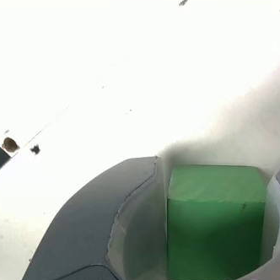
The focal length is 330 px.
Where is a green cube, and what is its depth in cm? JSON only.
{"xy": [215, 225], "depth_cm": 12.2}
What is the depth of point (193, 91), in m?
0.152
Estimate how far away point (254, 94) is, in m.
0.149
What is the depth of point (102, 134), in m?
0.166
